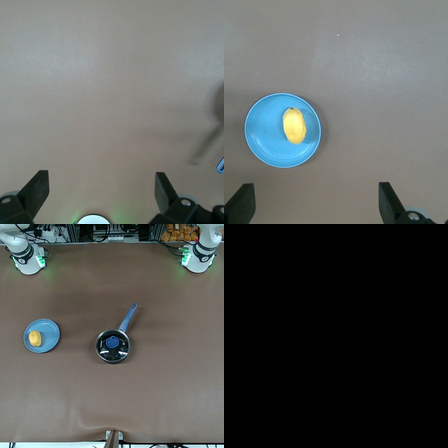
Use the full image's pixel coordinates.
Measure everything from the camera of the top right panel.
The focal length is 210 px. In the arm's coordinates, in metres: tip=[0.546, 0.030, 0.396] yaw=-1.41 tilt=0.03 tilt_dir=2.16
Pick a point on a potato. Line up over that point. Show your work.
Potato: pixel (294, 125)
Going straight down, the gripper lands at: (329, 112)
Gap right in the image ≈ -0.081 m
Gap up in the image ≈ -0.021 m
Image right, in the arm's axes = (cos(yaw), sin(yaw)) = (cos(-1.41), sin(-1.41)) = (0.160, -0.987)
Image up, in the arm's axes = (-sin(yaw), cos(yaw)) = (0.987, 0.160)
Move = gap right × image right + gap up × image up = -0.081 × (0.160, -0.987) + (-0.021) × (0.987, 0.160) = (-0.034, 0.077) m
Target = tip + move = (0.546, 0.030) + (-0.034, 0.077) = (0.512, 0.107) m
Distance to move = √((-0.034)² + 0.077²) = 0.084 m
Lined up to begin with (within 0.02 m)? 0.084 ≥ 0.02, so no
